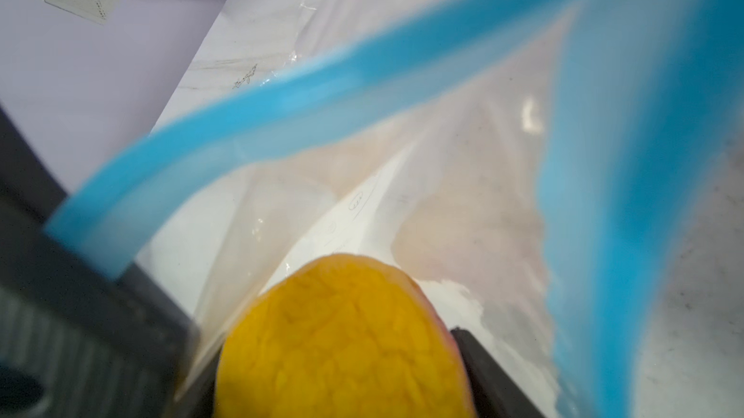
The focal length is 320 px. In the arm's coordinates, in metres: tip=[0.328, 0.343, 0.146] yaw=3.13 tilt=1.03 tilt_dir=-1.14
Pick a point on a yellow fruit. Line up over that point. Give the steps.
Yellow fruit: pixel (326, 321)
Where the gripper would land: (338, 347)
Offset right in the picture: about 0.017 m (measured parallel to the ground, though from here the point appears left of the landing spot)
Offset up in the picture: about 0.007 m
Picture right, in the arm's axes = (cos(yaw), sin(yaw)) = (cos(3.13), sin(3.13)) = (-1.000, 0.012)
Picture up, in the arm's axes = (-sin(yaw), cos(yaw)) = (-0.012, -1.000)
Move = offset right * picture right + offset up * picture up = 0.017 * (-1.000, 0.012) + 0.007 * (-0.012, -1.000) = (-0.017, -0.007) m
Goal = tip + move = (0.328, 0.343) + (-0.017, -0.007) = (0.311, 0.336) m
Distance to move = sqrt((-0.017)^2 + (-0.007)^2) = 0.018 m
Lined up already (within 0.02 m)? 0.018 < 0.02, so yes
